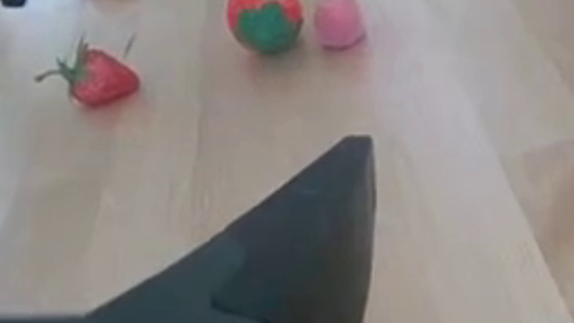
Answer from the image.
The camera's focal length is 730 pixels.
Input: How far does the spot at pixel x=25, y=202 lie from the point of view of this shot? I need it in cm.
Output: 38.5 centimeters.
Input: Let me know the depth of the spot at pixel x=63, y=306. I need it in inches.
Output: 12.8 inches.
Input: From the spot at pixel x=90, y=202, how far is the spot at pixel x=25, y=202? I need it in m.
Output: 0.037 meters.
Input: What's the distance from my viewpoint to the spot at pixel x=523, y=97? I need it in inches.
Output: 13.0 inches.
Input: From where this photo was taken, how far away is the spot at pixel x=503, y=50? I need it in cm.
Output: 36.1 centimeters.
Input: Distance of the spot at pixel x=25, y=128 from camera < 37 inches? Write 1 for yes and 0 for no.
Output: 1
